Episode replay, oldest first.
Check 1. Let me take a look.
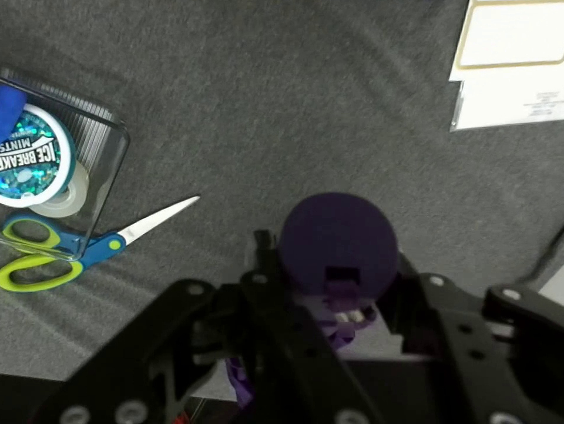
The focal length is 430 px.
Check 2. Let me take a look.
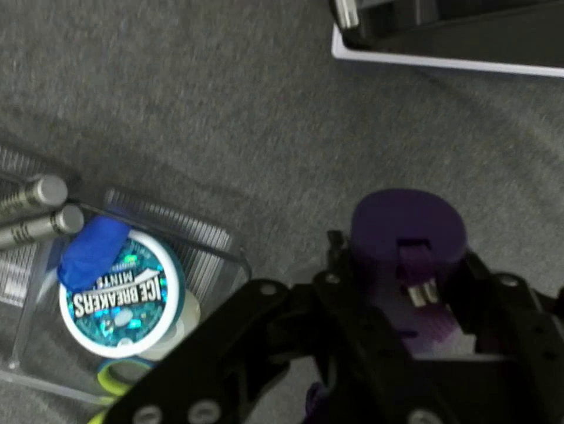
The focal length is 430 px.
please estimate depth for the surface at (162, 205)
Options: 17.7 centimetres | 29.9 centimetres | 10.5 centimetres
29.9 centimetres
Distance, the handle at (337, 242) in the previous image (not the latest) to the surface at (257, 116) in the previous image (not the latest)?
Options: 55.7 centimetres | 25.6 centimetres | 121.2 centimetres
25.6 centimetres
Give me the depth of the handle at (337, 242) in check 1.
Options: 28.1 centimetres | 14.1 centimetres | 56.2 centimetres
14.1 centimetres
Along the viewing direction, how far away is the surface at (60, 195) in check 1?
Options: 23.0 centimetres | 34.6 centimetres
34.6 centimetres
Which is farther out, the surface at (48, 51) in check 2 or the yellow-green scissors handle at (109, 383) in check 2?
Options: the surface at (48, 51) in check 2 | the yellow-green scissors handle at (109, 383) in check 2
the yellow-green scissors handle at (109, 383) in check 2
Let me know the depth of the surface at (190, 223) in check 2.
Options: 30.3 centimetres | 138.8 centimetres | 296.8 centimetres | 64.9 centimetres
30.3 centimetres
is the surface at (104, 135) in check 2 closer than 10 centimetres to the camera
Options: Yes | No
No
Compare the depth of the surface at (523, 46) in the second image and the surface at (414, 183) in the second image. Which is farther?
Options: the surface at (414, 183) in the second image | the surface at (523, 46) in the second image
the surface at (414, 183) in the second image
